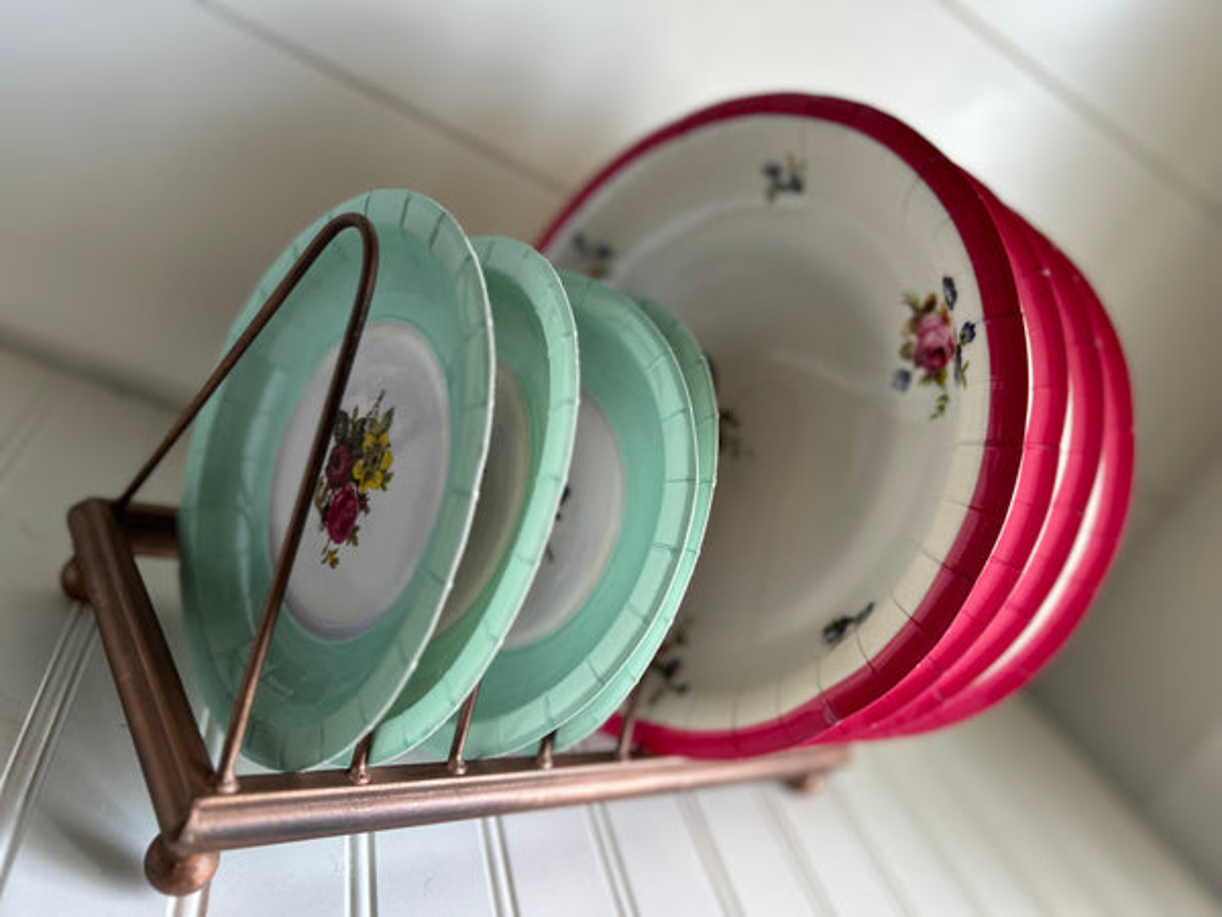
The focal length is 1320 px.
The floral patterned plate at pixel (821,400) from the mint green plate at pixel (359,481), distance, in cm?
Around 19.0 centimeters
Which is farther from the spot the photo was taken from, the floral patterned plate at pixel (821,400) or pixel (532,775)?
The floral patterned plate at pixel (821,400)
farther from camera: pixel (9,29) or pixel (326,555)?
Pixel (9,29)
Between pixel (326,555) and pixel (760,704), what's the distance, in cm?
Around 16.0 centimeters
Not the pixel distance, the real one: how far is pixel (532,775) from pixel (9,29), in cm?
Around 37.8 centimeters
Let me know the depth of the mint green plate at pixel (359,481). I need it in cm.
Around 42.1 centimeters
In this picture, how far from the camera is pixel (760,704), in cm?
Around 46.8 centimeters
